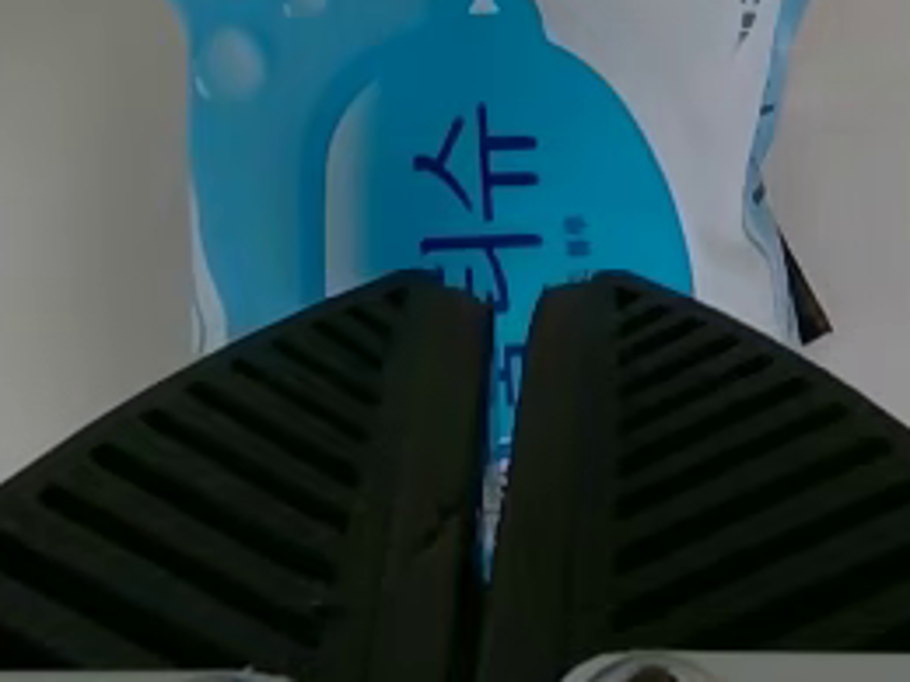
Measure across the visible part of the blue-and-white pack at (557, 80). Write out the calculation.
True size ≈ 6.3 cm
Edge pixels: (194, 80), (778, 80)
Size in pixels = 778 − 194 = 584 px
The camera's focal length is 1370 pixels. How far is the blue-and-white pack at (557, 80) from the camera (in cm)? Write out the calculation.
Depth = focal length × true size / size in pixels = 1370 × 6.3 / 584 = 14.8 cm
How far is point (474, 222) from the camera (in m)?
0.146
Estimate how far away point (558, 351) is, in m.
0.112
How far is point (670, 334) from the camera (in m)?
0.114
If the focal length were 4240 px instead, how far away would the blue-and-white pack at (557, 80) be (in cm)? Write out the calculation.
Depth = focal length × true size / size in pixels = 4240 × 6.3 / 584 = 45.7 cm
